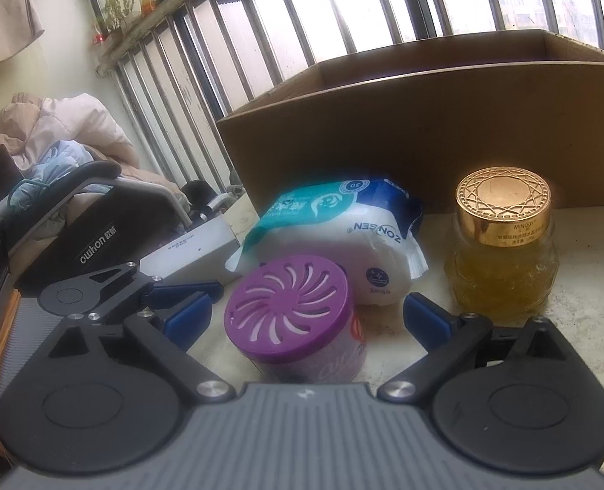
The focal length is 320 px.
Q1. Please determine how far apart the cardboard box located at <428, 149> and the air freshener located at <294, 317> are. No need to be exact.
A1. Best guess: 18 cm.

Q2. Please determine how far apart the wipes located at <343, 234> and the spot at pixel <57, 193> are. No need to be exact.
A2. Best guess: 53 cm.

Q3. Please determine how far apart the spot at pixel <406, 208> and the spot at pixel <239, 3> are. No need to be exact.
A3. Best guess: 94 cm.

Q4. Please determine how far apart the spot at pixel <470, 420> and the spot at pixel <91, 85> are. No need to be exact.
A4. Best guess: 198 cm.

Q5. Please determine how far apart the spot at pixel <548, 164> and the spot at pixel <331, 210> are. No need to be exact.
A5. Best guess: 19 cm.

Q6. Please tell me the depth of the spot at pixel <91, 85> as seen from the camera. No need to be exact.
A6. The spot at pixel <91, 85> sits about 133 cm away.

